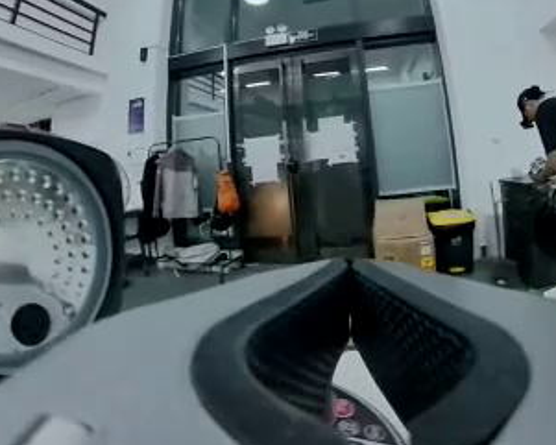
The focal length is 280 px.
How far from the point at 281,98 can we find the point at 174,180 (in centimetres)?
153.3

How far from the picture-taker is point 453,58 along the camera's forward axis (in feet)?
6.706

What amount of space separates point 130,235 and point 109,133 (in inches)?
53.85

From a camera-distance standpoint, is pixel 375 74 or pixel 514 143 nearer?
pixel 514 143

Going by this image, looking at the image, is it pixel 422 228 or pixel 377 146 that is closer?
pixel 422 228

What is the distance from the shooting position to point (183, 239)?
3969mm

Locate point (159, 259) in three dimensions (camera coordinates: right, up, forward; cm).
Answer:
(-146.9, -50.3, 364.6)

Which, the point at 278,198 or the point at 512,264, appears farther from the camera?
the point at 278,198

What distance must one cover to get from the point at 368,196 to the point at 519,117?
5.967 feet

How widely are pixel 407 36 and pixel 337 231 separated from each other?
7.857ft

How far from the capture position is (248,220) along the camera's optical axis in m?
3.472

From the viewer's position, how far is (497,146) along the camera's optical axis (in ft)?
6.954

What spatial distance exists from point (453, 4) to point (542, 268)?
2682 mm

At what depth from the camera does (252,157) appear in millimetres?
3285

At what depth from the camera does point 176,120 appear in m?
3.587

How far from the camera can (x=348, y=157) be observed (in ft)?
9.586

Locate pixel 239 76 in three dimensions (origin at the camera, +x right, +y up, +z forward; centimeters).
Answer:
(-54.0, 172.6, 312.4)

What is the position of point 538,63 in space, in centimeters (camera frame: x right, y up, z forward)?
(260.2, 141.9, 170.1)

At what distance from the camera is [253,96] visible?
311.5 centimetres

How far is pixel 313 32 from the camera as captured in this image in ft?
8.650

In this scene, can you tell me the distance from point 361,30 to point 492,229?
8.545ft
